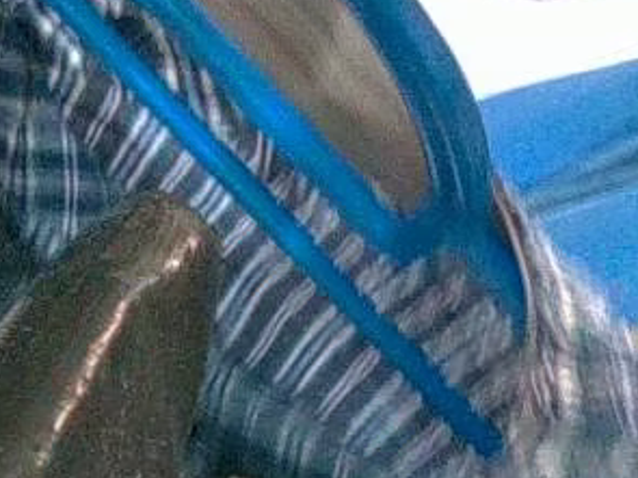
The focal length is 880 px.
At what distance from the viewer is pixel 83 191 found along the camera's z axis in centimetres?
26.8

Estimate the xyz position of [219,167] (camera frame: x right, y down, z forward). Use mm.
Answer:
(-25, -18, 228)

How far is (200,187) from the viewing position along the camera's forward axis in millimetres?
230

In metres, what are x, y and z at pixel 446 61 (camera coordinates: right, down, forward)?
(0.024, -0.033, 0.159)

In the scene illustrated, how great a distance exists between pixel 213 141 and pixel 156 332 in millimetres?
147

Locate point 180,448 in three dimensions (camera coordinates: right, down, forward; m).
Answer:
(-0.014, 0.022, 0.096)

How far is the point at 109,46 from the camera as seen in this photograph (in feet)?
0.771

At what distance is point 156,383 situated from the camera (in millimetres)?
84

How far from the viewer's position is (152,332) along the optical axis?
8.2 centimetres

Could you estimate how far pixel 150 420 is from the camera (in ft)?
0.271

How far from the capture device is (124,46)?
0.233 m

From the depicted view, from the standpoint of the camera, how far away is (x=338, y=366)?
0.760 ft

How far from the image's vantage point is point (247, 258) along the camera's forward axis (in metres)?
0.239
